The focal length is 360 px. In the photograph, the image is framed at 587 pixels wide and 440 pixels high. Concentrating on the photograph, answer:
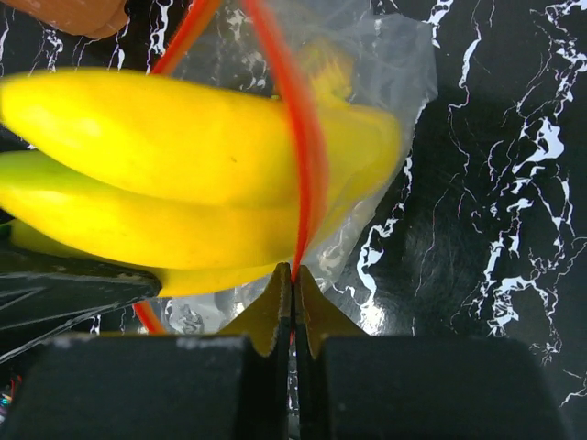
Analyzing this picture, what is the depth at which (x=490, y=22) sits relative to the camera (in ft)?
1.147

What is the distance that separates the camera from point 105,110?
8.5 centimetres

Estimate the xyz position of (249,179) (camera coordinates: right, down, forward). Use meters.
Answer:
(-0.014, -0.013, 0.105)

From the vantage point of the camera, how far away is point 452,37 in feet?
1.175

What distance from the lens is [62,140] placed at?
3.38 inches

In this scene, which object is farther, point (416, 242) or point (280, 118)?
point (416, 242)

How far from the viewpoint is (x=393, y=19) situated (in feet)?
1.215

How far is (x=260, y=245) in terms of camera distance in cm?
12.6

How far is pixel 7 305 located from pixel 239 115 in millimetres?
105

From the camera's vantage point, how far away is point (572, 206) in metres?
0.336

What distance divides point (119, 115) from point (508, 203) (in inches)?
14.29

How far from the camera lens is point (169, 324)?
0.442 meters

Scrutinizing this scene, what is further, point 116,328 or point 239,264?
point 116,328

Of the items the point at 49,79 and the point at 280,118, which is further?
the point at 280,118

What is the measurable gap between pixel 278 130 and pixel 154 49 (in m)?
0.421

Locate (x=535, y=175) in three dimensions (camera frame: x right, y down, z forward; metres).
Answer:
(0.230, -0.047, 0.343)

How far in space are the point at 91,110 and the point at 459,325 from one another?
1.228ft
